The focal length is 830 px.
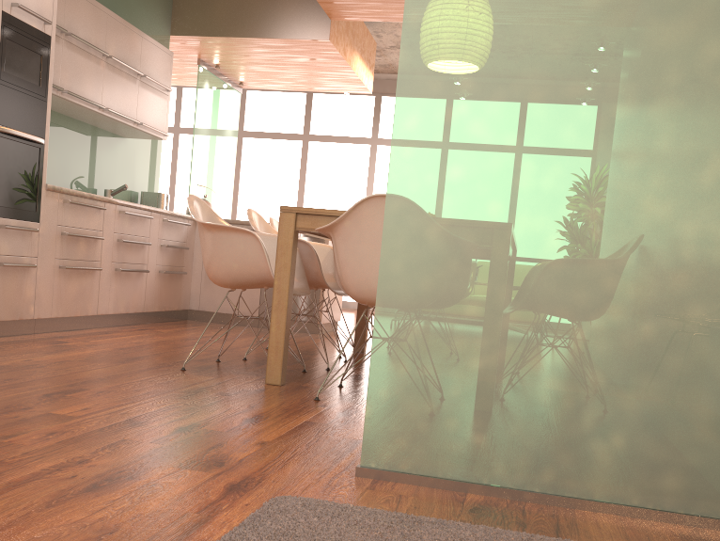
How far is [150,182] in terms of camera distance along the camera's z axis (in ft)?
25.7

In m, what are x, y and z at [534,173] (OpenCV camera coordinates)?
(0.44, -0.24, 2.13)

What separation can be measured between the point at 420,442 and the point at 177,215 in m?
4.97

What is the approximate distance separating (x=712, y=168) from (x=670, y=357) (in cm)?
46

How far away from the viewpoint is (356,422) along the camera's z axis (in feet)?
9.81

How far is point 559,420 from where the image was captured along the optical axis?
6.88 feet

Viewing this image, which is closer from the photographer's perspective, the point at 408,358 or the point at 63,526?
the point at 63,526

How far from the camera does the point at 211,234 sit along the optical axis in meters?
3.93

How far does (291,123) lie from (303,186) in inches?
36.9

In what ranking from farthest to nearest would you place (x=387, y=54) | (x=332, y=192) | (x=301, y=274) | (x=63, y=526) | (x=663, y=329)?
(x=332, y=192), (x=387, y=54), (x=301, y=274), (x=663, y=329), (x=63, y=526)

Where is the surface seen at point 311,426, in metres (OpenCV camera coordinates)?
(-0.17, 0.54, 2.83)

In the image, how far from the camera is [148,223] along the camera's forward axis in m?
6.28

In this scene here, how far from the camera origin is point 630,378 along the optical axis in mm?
2069

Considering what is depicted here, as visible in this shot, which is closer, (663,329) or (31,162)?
(663,329)

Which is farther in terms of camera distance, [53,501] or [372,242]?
[372,242]

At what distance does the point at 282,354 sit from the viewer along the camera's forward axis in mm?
3737

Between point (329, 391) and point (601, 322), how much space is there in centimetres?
182

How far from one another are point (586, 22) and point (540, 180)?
39cm

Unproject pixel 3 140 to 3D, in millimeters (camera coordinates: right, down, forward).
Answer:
(-1935, -702, 4505)

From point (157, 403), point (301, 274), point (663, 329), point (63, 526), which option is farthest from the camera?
point (301, 274)

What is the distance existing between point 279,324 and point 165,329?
2.53m

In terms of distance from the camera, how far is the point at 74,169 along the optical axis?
21.4 feet

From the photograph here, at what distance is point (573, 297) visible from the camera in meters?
2.10
